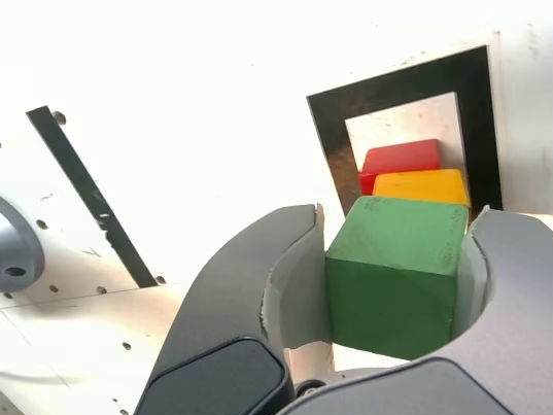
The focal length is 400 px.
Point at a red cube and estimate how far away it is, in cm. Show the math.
Position in the image: (400, 159)
Endpoints: (361, 172), (441, 158)
Apparent span = √((441 − 361)² + (172 − 158)²) = 81 px
Actual span ≈ 4.2 cm
Depth = focal length × actual span ÷ apparent span = 400 × 4.2 ÷ 81 = 20.7 cm
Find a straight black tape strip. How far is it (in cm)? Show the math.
Position in the image: (90, 196)
Endpoints: (36, 109), (149, 286)
Apparent span = √((149 − 36)² + (286 − 109)²) = 210 px
Actual span ≈ 14.9 cm
Depth = focal length × actual span ÷ apparent span = 400 × 14.9 ÷ 210 = 28.4 cm
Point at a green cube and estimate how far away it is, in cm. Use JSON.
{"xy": [393, 277], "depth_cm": 11.4}
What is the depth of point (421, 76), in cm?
21.1
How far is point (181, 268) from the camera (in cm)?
31.7
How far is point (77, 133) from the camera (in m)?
0.270
